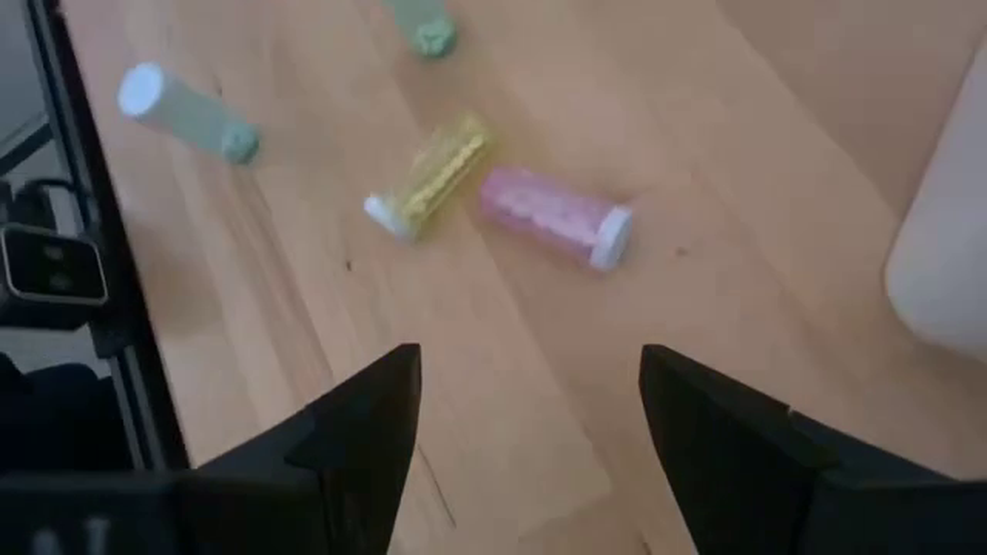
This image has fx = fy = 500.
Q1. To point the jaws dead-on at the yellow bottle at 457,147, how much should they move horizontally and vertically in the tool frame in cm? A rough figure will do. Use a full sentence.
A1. For the TCP to aim directly at the yellow bottle, the required in-plane correction is 3 cm left and 3 cm up.

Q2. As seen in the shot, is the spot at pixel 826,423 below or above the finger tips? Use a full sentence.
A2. In the shot, the spot at pixel 826,423 is below the finger tips.

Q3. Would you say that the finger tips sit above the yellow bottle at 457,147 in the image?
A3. No.

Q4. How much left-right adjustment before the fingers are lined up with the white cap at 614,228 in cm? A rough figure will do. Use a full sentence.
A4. The lateral shift required before the jaws line up with the white cap at 614,228 is 4 cm right.

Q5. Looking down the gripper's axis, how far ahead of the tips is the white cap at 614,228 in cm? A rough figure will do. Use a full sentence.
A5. Ignoring sideways offset, the white cap at 614,228 is ahead of the fingertips along the gripper's axis by 9 cm.

